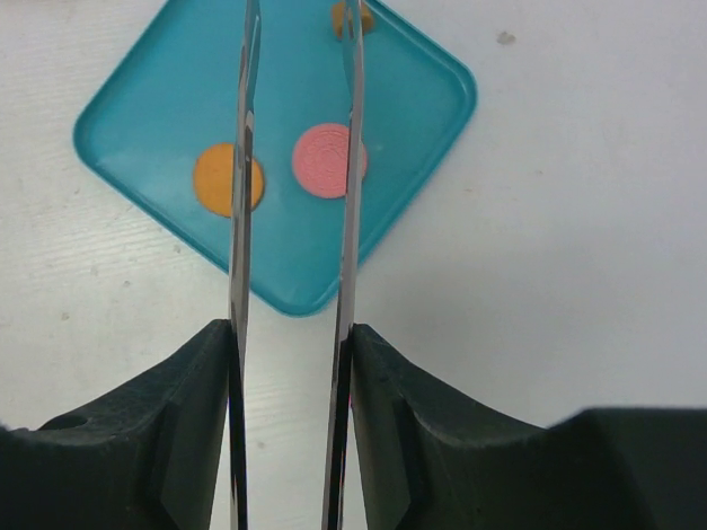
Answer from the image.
Determine whether the pink cookie at pixel column 319, row 158 lies to the left or right of the gripper fingers in image coordinates.
right

Which lateral direction decreases the gripper's distance from the orange round cookie at pixel column 212, row 171?
left

do the fingertips overshoot the orange round cookie at pixel column 212, row 171 when the gripper goes 8.1 cm forward? Yes or no?
no

In this image, would the pink cookie at pixel column 319, row 158 be right or left of the teal plate at pixel column 159, row 112?
right

